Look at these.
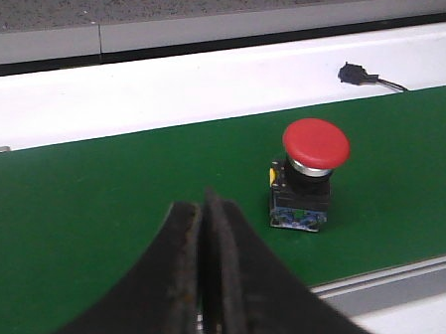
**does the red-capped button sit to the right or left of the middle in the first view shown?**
Right

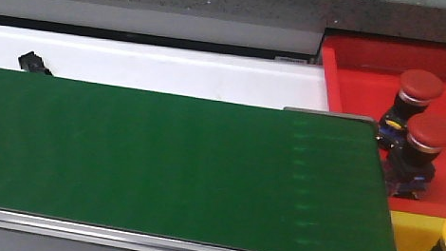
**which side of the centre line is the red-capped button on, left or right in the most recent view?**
Right

